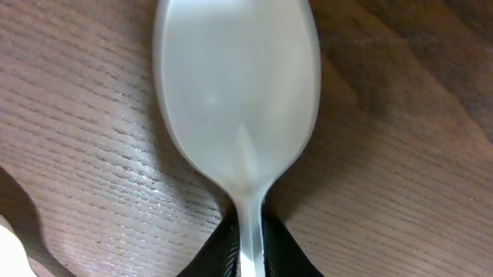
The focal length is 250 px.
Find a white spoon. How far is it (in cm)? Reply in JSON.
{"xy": [236, 55], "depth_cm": 6.5}
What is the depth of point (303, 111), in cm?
7.1
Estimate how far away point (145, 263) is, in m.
0.10
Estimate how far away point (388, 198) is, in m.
0.09
